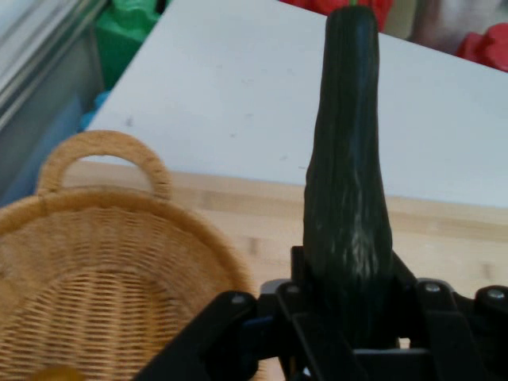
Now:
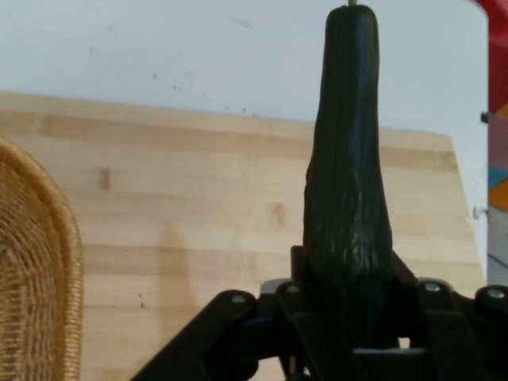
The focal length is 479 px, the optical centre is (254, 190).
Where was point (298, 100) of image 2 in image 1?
[407, 182]
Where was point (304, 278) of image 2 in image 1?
on the gripper
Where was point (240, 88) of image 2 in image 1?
hidden
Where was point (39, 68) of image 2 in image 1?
[195, 152]
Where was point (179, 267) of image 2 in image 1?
hidden
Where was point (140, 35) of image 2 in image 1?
[272, 125]
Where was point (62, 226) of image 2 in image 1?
[244, 287]
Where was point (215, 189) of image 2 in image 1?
hidden
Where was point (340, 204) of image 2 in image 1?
moved
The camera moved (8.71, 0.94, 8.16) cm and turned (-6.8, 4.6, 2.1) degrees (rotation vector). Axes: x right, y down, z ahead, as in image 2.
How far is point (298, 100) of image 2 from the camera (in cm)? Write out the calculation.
Same point in image 1: (407, 182)
Lens distortion: small
Without the rotation = (407, 182) rotated by (6.8, -4.6, -2.1) degrees = (365, 121)
Disparity in x = 365 - 298 = 67 px
Pixels from centre = 365 - 254 = 111 px
Depth = (focal length * move right - pixels from centre * move ahead) / disparity = (479 * 8.71 - 111 * 8.16) / 67 = (4172.09 - 905.76) / 67 = 3266.33 / 67 = 48.8 cm
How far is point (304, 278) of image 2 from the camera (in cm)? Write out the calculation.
Same point in image 1: it moves with the camera, so can't triangulate
Depth: about 15.1 cm
